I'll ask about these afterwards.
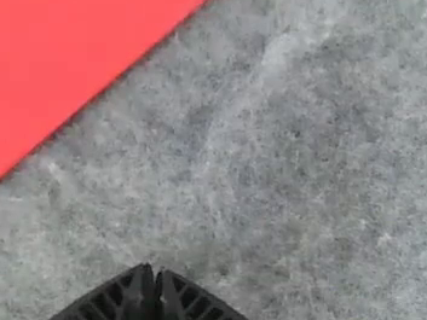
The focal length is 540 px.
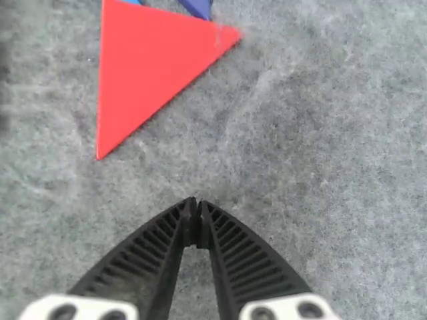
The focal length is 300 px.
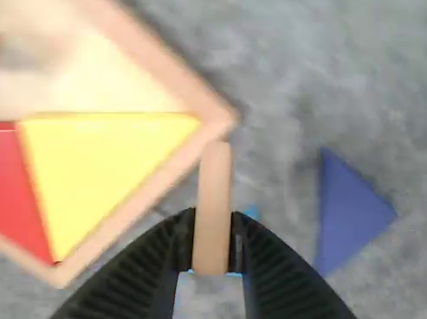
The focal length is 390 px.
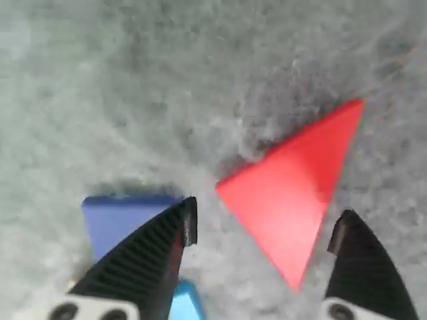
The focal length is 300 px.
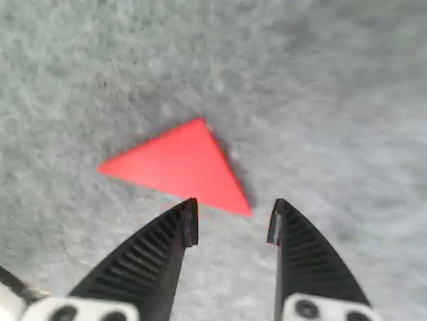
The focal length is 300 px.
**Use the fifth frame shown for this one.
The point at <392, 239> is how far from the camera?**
Approximately 193 mm

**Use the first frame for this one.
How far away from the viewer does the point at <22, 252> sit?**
Approximately 134 mm

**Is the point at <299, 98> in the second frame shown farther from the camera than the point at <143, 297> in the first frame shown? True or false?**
True

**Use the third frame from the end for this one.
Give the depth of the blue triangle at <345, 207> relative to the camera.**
Approximately 166 mm

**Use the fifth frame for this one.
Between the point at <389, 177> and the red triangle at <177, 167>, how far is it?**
Approximately 122 mm

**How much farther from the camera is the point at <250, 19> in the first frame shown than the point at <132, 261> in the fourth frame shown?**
69 mm

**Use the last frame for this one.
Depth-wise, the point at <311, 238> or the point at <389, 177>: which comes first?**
The point at <311, 238>

